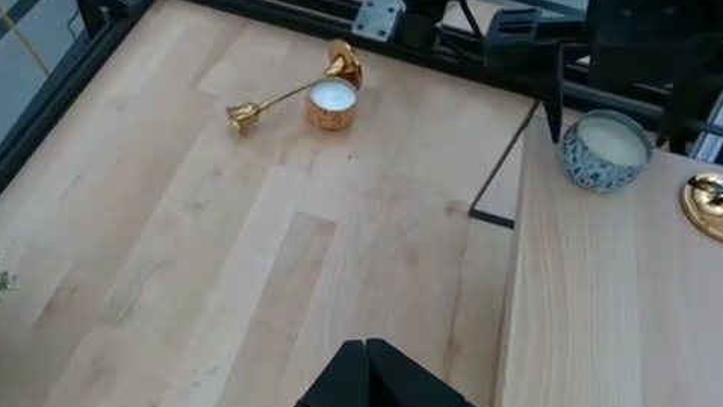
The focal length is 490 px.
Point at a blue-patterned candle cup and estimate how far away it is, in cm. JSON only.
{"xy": [607, 146], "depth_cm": 37.0}
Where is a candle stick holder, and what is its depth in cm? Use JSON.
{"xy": [722, 203], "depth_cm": 38.4}
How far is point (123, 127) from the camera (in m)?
0.574
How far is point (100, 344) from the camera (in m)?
0.452
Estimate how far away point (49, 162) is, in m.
0.542
